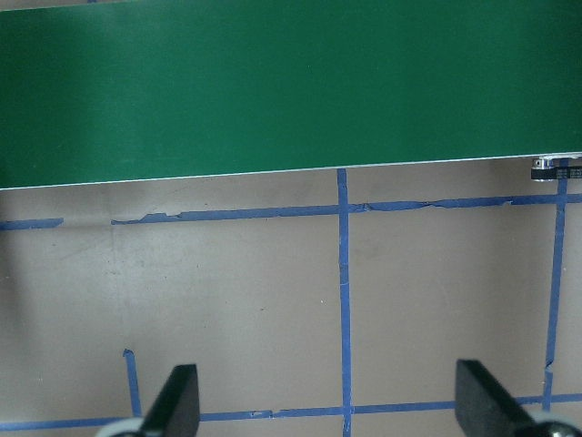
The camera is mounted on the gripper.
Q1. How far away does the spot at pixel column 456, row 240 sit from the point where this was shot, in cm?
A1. Maybe 46.2 centimeters.

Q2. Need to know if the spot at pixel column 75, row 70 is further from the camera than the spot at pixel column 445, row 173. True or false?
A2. False

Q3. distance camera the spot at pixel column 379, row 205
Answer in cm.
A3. Roughly 45.4 centimeters.

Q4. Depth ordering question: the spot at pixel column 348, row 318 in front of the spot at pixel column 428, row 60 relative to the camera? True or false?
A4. False

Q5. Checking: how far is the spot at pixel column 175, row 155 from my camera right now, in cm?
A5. Roughly 36.9 centimeters from the viewpoint.

